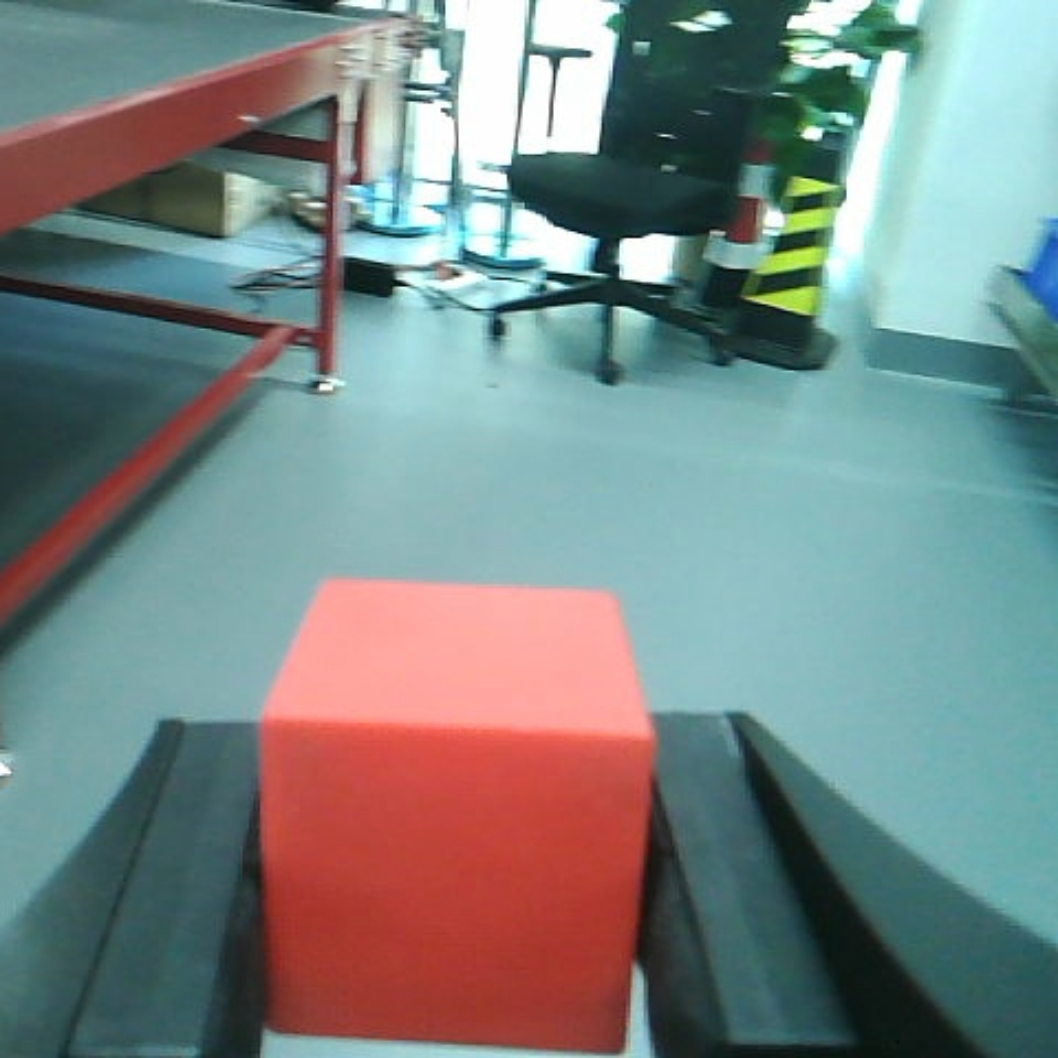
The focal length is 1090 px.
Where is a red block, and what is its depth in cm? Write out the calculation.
Pixel: (457, 748)
Edges: (263, 803), (646, 823)
Span in the image = sqrt((646 - 263)**2 + (823 - 803)**2) = 384 px
True span ~ 3.3 cm
Distance = focal length * true span / span in the image = 1090 * 3.3 / 384 = 9.4 cm
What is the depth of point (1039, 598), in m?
2.02
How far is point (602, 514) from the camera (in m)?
2.18
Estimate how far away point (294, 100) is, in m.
1.91
